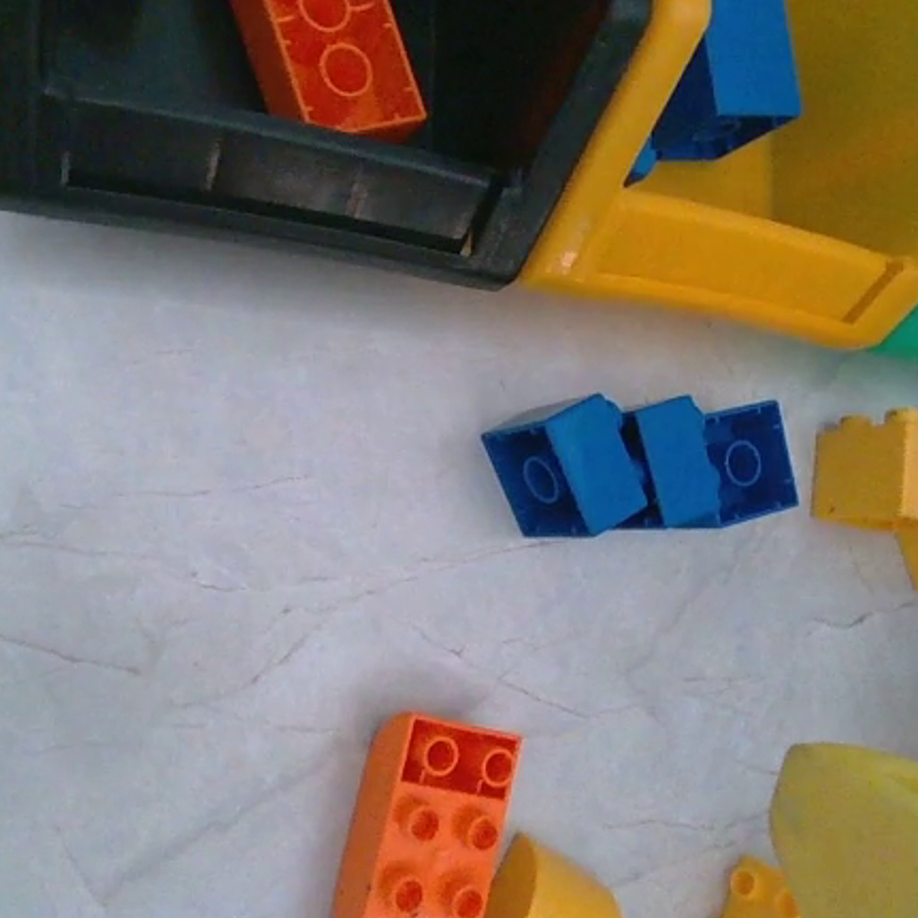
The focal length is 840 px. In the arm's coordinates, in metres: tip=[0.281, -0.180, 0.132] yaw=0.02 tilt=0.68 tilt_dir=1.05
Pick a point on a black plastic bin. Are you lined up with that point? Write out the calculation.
Black plastic bin: at (233, 175)
Going straight down, the gripper lands at: (165, 676)
Error right in the image ≈ 0.004 m
Error up in the image ≈ 0.106 m
Image right, in the arm's axes = (cos(yaw), sin(yaw)) = (cos(0.02), sin(0.02)) = (1.000, 0.020)
Image up, in the arm's axes = (-sin(yaw), cos(yaw)) = (-0.020, 1.000)
Move = error right · image right + error up · image up = 0.004 · (1.000, 0.020) + 0.106 · (-0.020, 1.000) = (0.002, 0.106) m
Goal = tip + move = (0.281, -0.180) + (0.002, 0.106) = (0.283, -0.074) m
Length of the move = √(0.002² + 0.106²) = 0.106 m
Lined up (within 0.02 m)? 0.106 ≥ 0.02, so no
